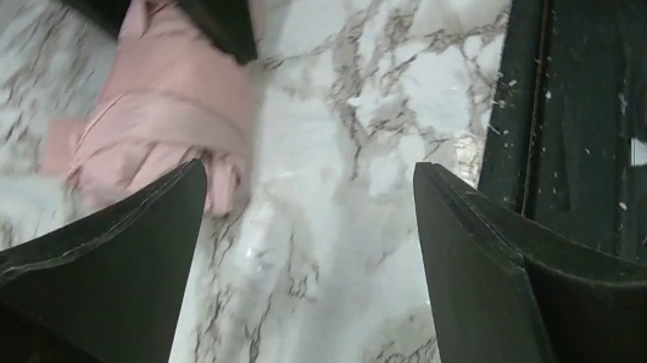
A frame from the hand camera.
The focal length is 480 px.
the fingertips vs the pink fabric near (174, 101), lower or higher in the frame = lower
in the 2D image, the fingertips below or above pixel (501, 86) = below
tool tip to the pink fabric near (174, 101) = 3.1 in
